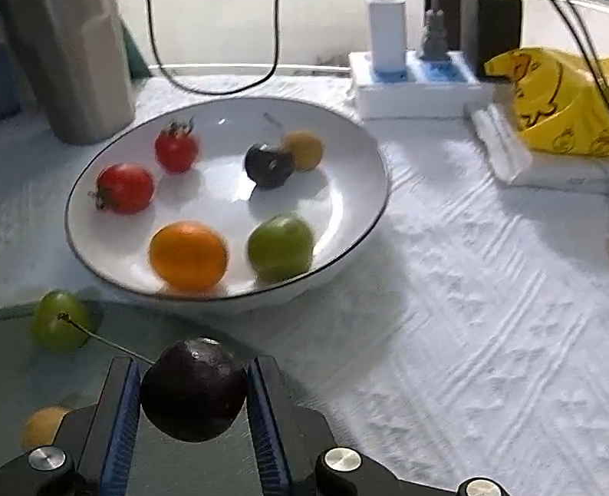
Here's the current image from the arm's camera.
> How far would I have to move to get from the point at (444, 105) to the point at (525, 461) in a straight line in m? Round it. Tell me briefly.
Roughly 0.25 m in a straight line.
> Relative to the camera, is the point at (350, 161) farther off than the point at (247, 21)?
No
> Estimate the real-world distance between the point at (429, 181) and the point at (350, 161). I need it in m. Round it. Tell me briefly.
approx 0.05 m
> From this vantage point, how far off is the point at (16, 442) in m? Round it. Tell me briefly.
Estimated at 0.16 m.
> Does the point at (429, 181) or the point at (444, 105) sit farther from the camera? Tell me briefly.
I'd go with the point at (444, 105).
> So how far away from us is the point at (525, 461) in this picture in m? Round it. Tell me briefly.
Its depth is about 0.16 m.
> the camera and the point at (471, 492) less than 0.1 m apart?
Yes
